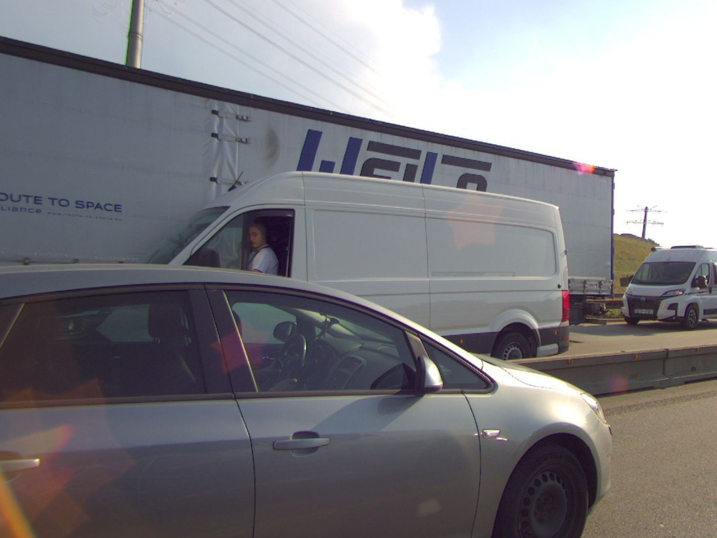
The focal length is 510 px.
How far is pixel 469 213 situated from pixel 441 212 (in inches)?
18.6

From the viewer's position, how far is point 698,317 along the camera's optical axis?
703 inches

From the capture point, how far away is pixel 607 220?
11895mm

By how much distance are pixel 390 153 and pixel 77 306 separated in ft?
25.0

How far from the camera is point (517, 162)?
413 inches

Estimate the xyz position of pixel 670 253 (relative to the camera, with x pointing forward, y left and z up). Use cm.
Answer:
(1604, -1009, 47)

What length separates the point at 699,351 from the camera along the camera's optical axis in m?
7.55

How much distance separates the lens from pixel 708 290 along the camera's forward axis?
615 inches

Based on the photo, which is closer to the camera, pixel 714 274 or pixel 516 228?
pixel 516 228

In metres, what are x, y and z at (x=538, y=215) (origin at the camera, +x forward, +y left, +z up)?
(7.24, -2.59, 0.74)

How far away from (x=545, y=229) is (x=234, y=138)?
473 centimetres

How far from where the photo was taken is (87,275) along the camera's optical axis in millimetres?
2433

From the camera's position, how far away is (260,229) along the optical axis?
522 cm

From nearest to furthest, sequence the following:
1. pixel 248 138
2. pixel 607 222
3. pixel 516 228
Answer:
1. pixel 516 228
2. pixel 248 138
3. pixel 607 222

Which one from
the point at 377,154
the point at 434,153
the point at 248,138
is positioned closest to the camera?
the point at 248,138

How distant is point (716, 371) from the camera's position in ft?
24.8

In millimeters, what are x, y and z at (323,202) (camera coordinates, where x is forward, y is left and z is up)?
(5595, 375, 691)

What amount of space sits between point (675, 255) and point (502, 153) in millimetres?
9340

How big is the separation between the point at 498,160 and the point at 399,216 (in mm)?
4995

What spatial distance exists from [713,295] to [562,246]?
1176cm

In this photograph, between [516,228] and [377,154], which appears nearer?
[516,228]

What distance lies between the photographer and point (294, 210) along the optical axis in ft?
17.9

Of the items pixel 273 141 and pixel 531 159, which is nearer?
pixel 273 141
